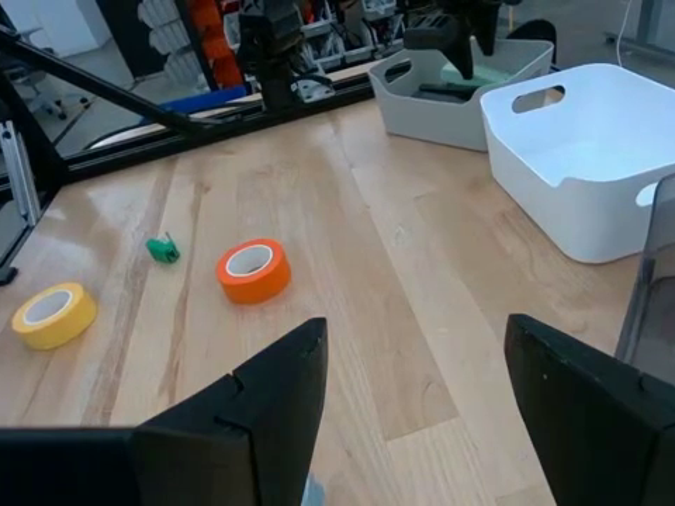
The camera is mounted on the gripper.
- If the yellow roll @ (55,315) were slid straight up to the top edge of the photo, would it still be in the right half?
= no
- To put a marker next to the orange tape roll @ (252,266) on the side farthest from the yellow roll @ (55,315), should it go on the left or right of the orange tape roll @ (252,266) in the photo?
= right
- From the camera's view, which way would the orange tape roll @ (252,266) have to be slid to move it away from the gripper, left or right?
= left
